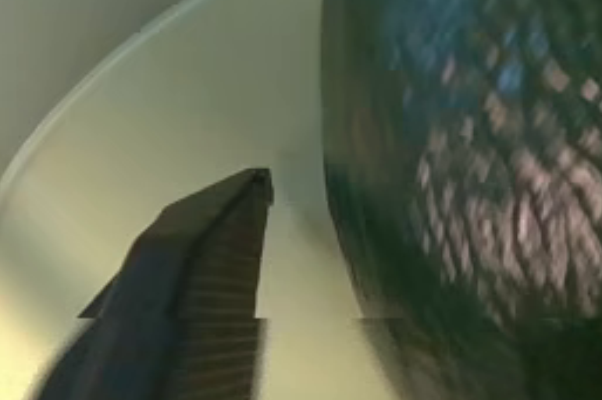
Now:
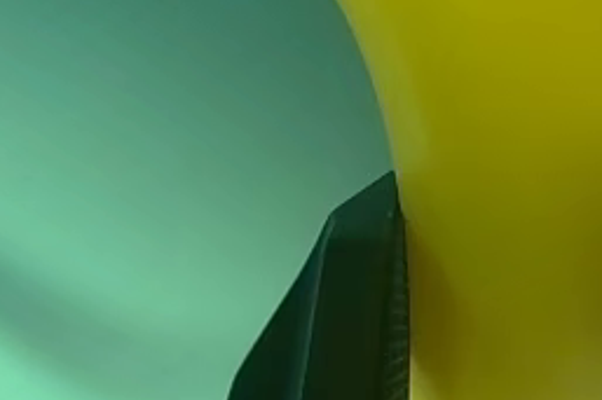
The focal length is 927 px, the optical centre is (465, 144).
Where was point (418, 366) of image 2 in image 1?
out of view
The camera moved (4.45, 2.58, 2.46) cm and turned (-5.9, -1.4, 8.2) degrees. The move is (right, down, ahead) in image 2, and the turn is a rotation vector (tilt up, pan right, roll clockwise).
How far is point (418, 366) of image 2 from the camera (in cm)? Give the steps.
Same point in image 1: out of view, so can't triangulate
Depth ≈ 12.0 cm
